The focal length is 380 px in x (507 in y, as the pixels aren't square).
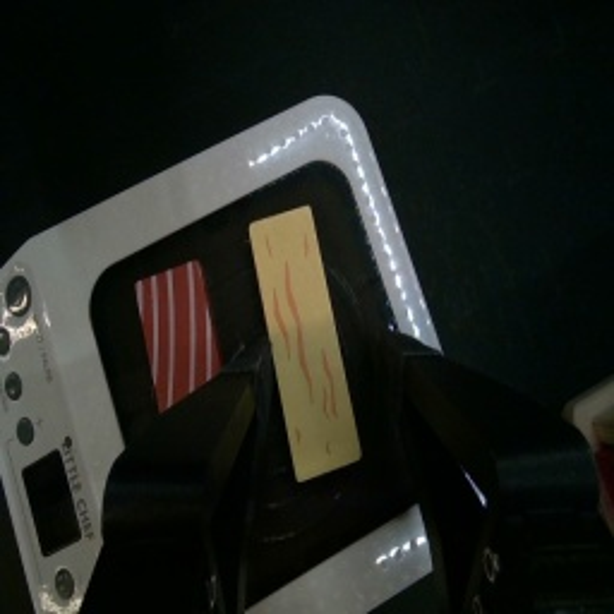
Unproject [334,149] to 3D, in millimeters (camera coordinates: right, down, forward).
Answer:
(12, -51, 163)

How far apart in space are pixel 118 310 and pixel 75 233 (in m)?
0.03

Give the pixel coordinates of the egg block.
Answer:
(217, 360)

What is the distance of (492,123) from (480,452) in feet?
0.51

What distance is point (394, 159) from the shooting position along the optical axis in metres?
0.18

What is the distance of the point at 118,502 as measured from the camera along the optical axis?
0.07m

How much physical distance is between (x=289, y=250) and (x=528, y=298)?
121mm

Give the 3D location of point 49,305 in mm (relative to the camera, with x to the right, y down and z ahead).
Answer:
(-105, -1, 153)

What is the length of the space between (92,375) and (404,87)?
0.17 meters

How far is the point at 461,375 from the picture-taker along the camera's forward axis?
101 millimetres

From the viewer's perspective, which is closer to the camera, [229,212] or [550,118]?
[229,212]

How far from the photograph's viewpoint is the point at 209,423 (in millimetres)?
87

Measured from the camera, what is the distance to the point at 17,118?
18.0cm

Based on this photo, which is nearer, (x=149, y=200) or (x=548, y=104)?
(x=149, y=200)

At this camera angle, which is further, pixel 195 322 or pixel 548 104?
pixel 548 104

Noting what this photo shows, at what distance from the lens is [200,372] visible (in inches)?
5.55

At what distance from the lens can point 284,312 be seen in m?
0.15

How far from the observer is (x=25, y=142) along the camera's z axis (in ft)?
0.59
